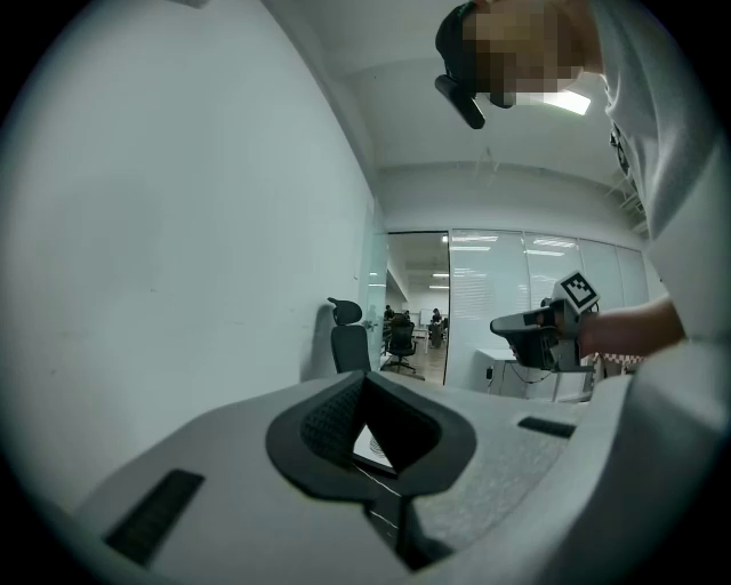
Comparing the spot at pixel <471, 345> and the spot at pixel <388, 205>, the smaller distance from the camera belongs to the spot at pixel <471, 345>.
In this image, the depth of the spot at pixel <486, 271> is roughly 2.03 m.
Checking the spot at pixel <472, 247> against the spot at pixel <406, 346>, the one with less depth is the spot at pixel <472, 247>.
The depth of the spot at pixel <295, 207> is 0.76 m.
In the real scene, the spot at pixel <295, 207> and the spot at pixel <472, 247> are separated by 2.25 m, point to point.
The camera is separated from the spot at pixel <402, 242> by 3.24 m.
